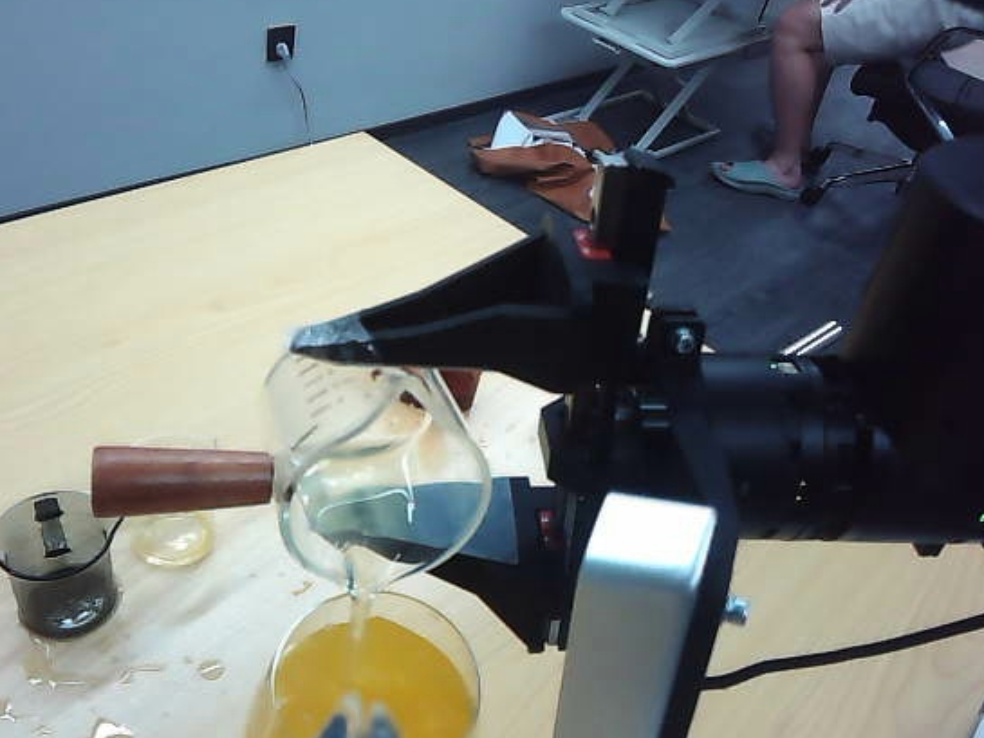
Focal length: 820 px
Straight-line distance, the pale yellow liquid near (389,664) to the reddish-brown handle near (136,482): 11 centimeters.
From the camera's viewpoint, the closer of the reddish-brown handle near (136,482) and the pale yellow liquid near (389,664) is the reddish-brown handle.
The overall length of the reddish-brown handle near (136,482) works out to 4 centimeters.
